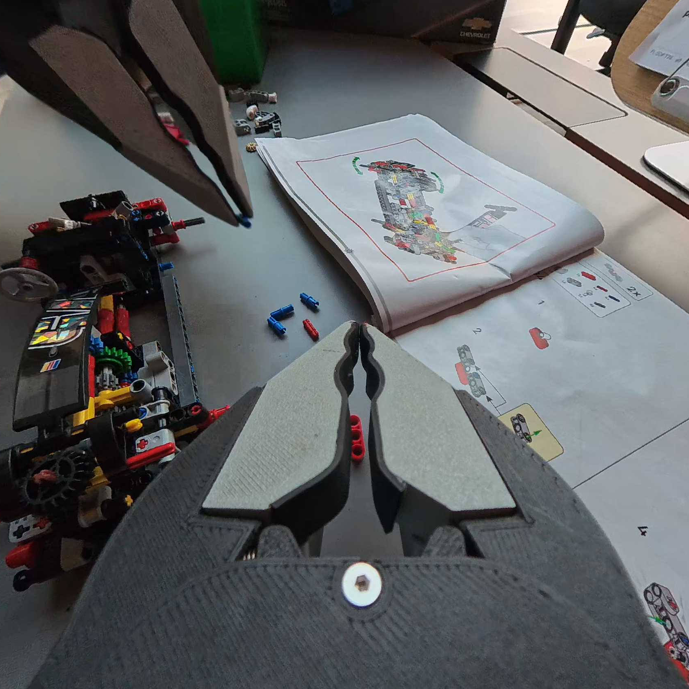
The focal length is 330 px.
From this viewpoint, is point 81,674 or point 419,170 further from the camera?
point 419,170

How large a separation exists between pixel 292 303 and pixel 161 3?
151 millimetres

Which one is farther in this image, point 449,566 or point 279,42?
point 279,42

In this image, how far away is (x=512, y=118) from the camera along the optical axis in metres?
0.39

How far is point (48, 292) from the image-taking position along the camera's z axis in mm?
193

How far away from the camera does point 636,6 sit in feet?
4.47

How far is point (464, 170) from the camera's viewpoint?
0.31 m

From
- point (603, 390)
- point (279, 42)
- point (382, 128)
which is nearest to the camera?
point (603, 390)

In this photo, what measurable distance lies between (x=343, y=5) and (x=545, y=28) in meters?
3.60

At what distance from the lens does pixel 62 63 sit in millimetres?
147

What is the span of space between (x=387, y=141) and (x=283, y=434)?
36.3 centimetres

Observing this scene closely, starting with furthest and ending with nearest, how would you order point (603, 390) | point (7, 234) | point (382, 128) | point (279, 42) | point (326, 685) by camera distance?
1. point (279, 42)
2. point (382, 128)
3. point (7, 234)
4. point (603, 390)
5. point (326, 685)

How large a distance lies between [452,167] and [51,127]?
43.3 cm

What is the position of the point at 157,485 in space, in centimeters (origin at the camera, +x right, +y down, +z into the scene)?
(-3.8, 3.0, 6.9)

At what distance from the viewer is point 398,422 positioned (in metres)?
0.08

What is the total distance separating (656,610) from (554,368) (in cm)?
11.8

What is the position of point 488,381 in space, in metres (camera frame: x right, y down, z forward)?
(0.086, 0.022, 0.189)

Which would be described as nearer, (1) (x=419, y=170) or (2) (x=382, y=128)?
(1) (x=419, y=170)

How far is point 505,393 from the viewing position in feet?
0.60

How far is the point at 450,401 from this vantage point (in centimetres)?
9.0

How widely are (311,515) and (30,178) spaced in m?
0.43

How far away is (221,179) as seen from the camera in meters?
0.20

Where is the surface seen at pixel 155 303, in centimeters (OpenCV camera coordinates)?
(-12.9, -2.7, 23.6)
